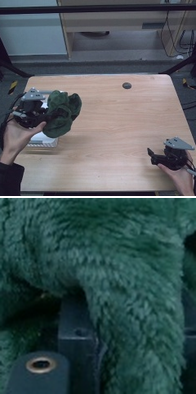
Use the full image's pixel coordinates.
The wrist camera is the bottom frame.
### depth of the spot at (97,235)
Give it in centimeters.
7.6

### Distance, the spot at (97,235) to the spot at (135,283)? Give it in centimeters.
1.3

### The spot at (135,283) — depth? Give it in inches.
2.9

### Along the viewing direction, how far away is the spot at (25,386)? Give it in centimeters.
6.6

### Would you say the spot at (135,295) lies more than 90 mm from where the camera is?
no

